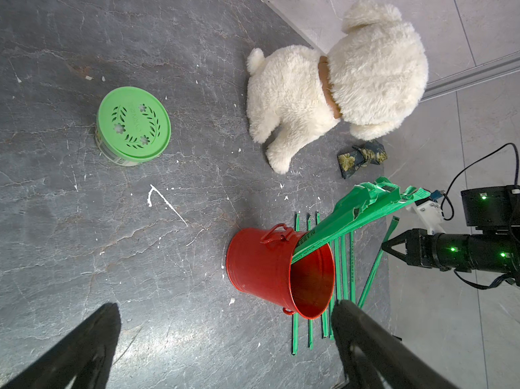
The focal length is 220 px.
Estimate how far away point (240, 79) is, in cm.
37.1
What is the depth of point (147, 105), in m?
0.224
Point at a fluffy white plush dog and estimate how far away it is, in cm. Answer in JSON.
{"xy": [375, 64], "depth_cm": 25.8}
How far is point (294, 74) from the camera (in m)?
0.312
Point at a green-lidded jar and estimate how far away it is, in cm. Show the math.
Pixel: (133, 121)
Endpoints: (96, 123), (170, 129)
Size in pixels = √((170 − 96)² + (129 − 123)²) = 74 px
Physical size ≈ 6.8 cm
Distance from the camera = focal length × physical size / size in pixels = 220 × 6.8 / 74 = 20.2 cm
